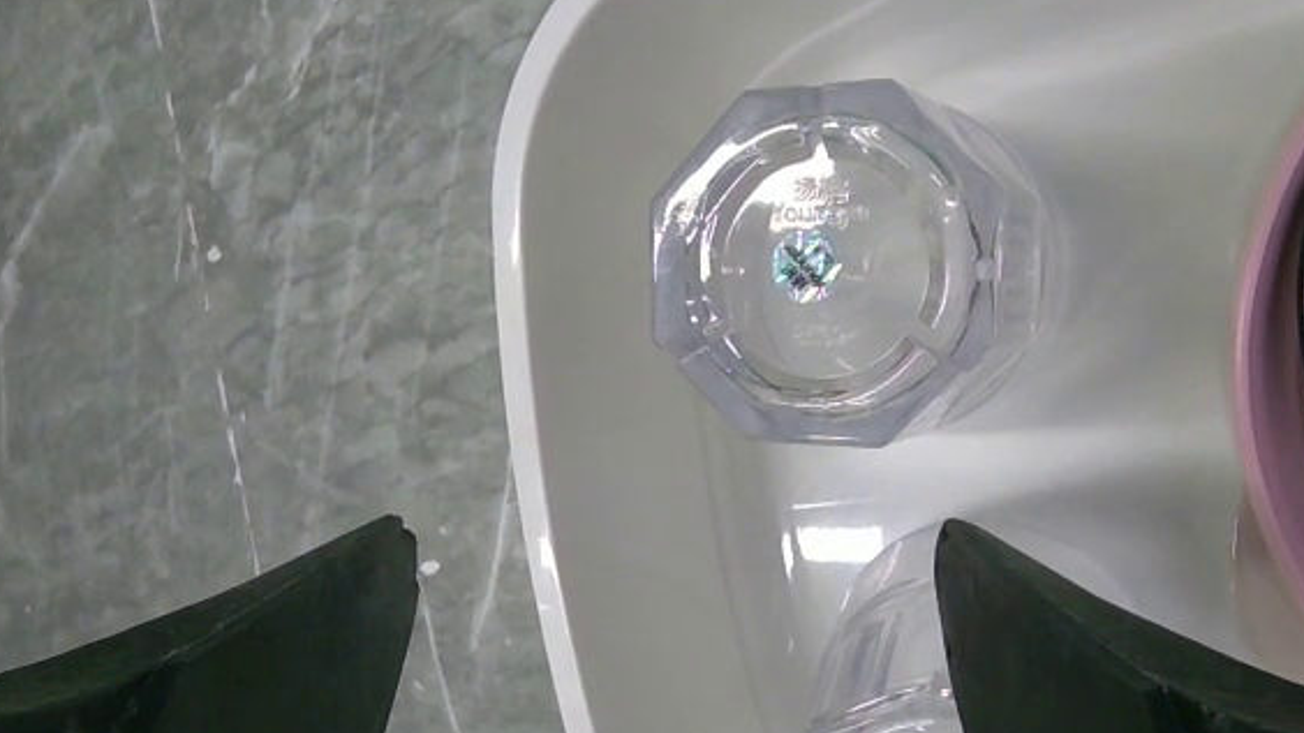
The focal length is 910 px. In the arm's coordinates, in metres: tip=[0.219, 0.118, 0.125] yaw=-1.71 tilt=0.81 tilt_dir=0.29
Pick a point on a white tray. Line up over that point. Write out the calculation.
White tray: pixel (1138, 26)
Where the gripper would land: (855, 433)
Error right in the picture: about 0.065 m
Error up in the picture: about 0.099 m
Picture right, in the arm's axes = (cos(yaw), sin(yaw)) = (cos(-1.71), sin(-1.71)) = (-0.139, -0.990)
Picture up, in the arm's axes = (-sin(yaw), cos(yaw)) = (0.990, -0.139)
Move = error right * picture right + error up * picture up = 0.065 * (-0.139, -0.990) + 0.099 * (0.990, -0.139) = (0.089, -0.078) m
Goal = tip + move = (0.219, 0.118) + (0.089, -0.078) = (0.308, 0.040) m
Distance to move = sqrt(0.089^2 + (-0.078)^2) = 0.118 m
Already lined up (within 0.02 m)? 0.118 >= 0.02, so no
